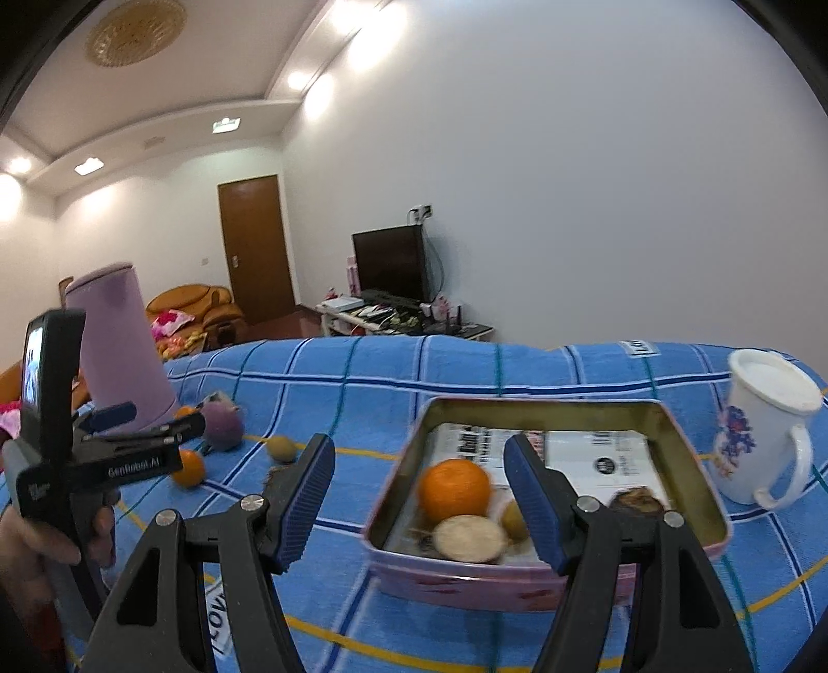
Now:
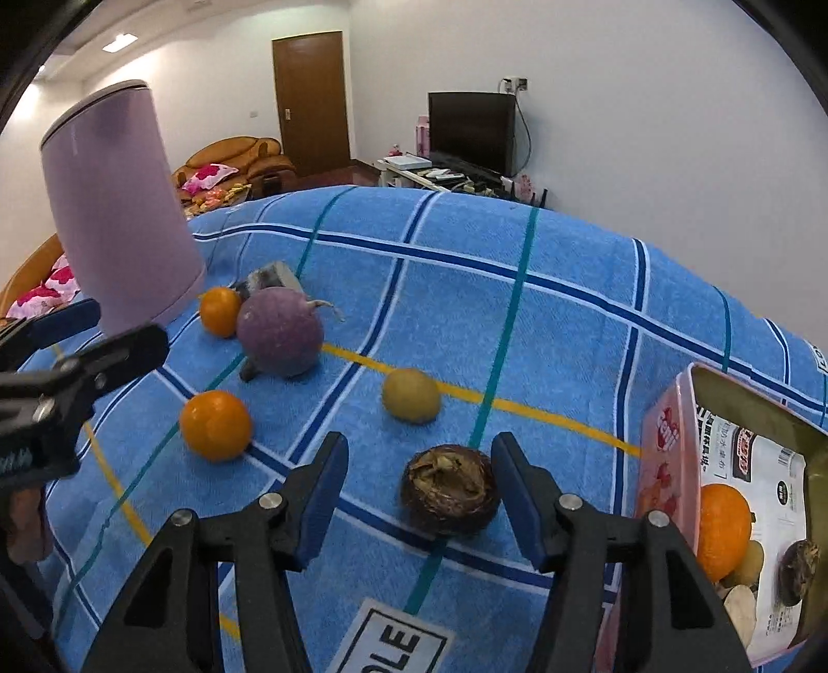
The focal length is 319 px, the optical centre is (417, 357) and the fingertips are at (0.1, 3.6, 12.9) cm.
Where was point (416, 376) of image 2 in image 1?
[283, 441]
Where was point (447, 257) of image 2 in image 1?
[307, 378]
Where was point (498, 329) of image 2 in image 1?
[333, 412]
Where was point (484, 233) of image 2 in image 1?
[326, 360]
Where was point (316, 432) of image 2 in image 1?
[238, 471]
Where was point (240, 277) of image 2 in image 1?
[199, 401]
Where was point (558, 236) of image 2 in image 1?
[367, 350]
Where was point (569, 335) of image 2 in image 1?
[373, 406]
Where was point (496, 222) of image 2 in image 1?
[334, 352]
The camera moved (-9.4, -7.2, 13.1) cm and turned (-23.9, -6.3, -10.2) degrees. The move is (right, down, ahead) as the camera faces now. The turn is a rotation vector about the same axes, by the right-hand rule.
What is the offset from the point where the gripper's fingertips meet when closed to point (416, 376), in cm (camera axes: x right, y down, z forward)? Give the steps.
In image 1: (283, 441)
Lens distortion: too large to triangulate
Depth ≈ 15.0 cm
Right of the camera = (x − centre x) × depth / focal length = (416 − 417) × 15.0 / 319 = 0.0 cm
Down from the camera = (y − centre y) × depth / focal length = (376 − 357) × 15.0 / 319 = 0.9 cm
Offset = (right, down, depth) − fingertips = (0.0, 0.9, 15.0) − (0.1, 3.6, 12.9) = (-0.1, -2.7, 2.1) cm
Between the fingers? no
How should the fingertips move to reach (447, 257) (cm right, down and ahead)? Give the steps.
In image 1: (307, 378)
Lens distortion: too large to triangulate
Depth ≈ 19.6 cm
Right of the camera ≈ 1.9 cm
Down from the camera ≈ -6.4 cm
Offset = (right, down, depth) − fingertips = (1.9, -6.4, 19.6) − (0.1, 3.6, 12.9) = (1.8, -10.0, 6.7) cm
Between the fingers? no
